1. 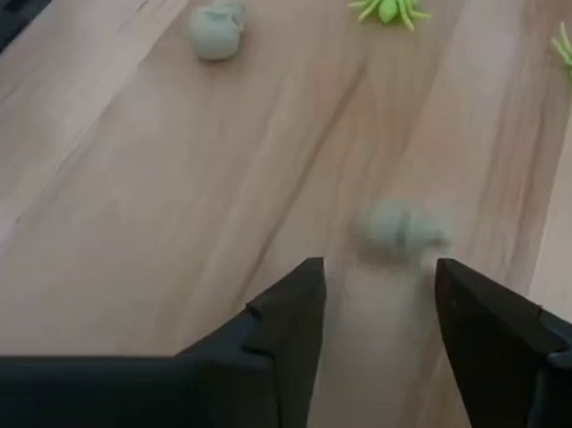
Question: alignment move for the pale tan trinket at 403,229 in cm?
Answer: right 1.0, up 0.6

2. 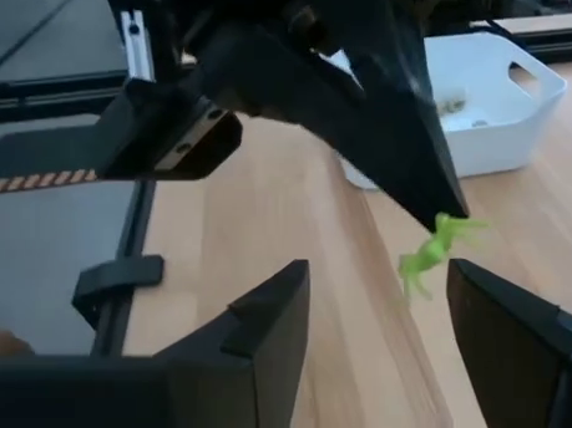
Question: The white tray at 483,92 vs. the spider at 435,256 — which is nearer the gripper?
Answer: spider

